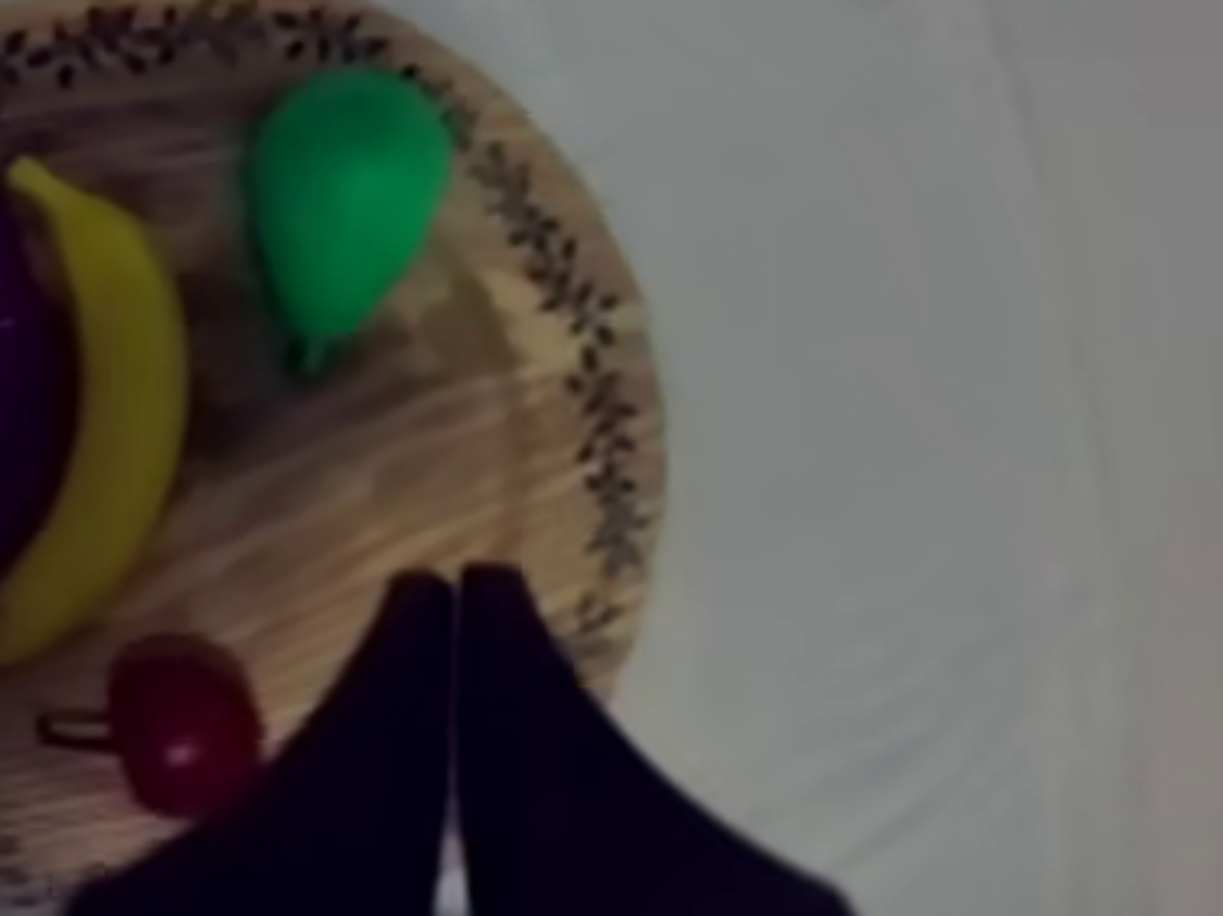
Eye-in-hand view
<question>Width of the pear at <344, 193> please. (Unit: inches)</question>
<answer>2.2 in</answer>
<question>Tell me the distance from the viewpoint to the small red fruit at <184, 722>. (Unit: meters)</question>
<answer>0.333 m</answer>
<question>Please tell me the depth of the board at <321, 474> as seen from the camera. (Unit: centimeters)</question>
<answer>39.3 cm</answer>
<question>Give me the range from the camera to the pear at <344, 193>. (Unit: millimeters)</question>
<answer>342 mm</answer>
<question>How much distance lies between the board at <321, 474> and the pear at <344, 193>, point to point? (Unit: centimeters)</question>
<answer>9.8 cm</answer>
